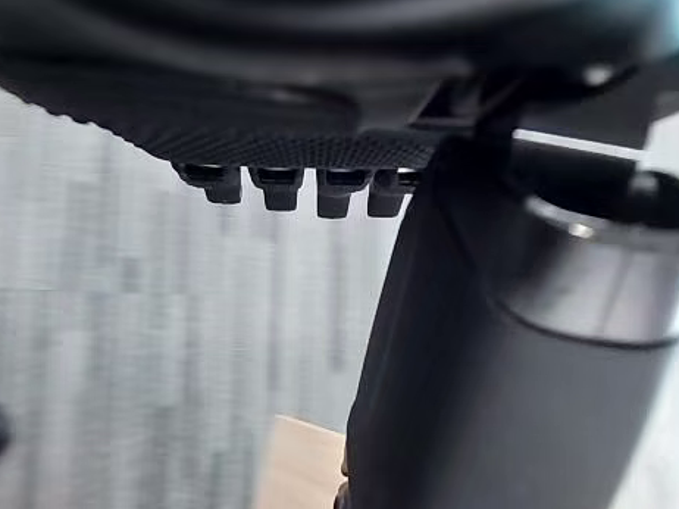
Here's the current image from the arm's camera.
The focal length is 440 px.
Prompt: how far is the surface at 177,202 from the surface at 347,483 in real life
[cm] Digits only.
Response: 59.0

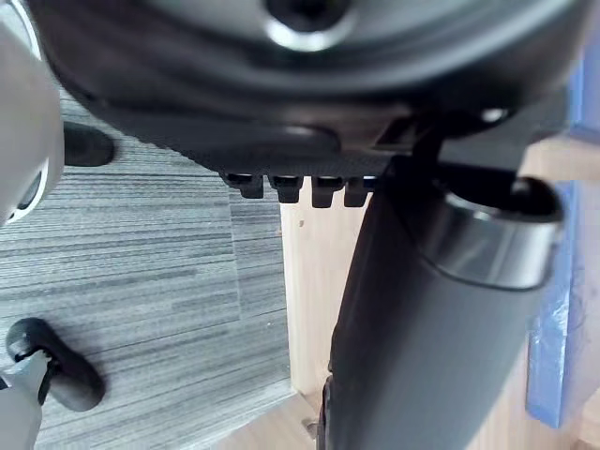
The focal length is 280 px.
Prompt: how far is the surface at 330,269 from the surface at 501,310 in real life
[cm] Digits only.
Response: 62.1

